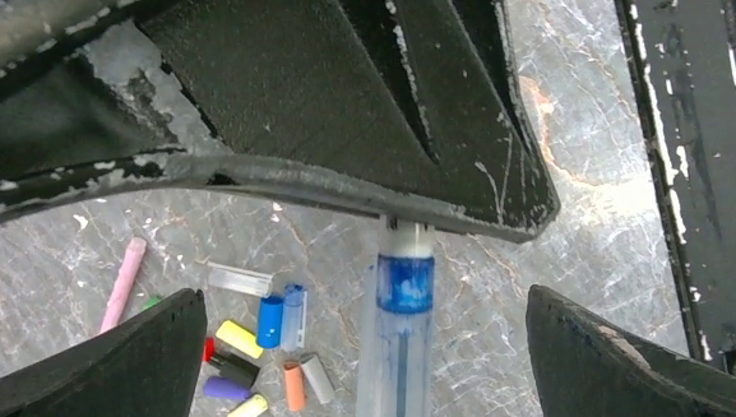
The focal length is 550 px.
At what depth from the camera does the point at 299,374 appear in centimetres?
35.3

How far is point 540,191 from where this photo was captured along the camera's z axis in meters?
0.116

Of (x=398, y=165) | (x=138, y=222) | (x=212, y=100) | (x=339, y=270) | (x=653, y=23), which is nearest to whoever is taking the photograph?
(x=212, y=100)

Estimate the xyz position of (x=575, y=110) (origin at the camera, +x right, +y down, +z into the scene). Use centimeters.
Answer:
(11.0, -5.1, 29.1)

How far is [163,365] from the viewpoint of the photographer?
11.6 cm

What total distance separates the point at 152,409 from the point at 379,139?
0.072 metres

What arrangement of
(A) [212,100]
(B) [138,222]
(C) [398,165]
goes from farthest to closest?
(B) [138,222], (C) [398,165], (A) [212,100]

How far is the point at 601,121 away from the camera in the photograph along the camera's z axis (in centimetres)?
28.9

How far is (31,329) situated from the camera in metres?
0.403

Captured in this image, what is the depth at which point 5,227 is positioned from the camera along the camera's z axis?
0.389 meters

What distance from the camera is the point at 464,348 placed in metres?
0.330

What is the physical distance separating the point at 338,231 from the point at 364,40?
0.249 meters

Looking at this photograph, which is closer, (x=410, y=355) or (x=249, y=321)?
(x=410, y=355)

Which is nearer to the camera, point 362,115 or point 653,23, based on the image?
point 362,115

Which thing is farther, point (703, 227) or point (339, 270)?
point (339, 270)

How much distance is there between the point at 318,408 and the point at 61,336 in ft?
0.649

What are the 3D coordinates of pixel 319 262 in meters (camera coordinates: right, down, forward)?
(-0.030, 0.033, 0.340)

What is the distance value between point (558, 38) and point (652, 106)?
59 millimetres

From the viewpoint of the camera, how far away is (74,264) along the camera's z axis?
1.253ft

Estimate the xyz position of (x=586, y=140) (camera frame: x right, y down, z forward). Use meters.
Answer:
(0.116, -0.036, 0.292)

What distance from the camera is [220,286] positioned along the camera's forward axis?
357 mm

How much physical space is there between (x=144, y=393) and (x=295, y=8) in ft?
0.256

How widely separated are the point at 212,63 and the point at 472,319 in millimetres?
280
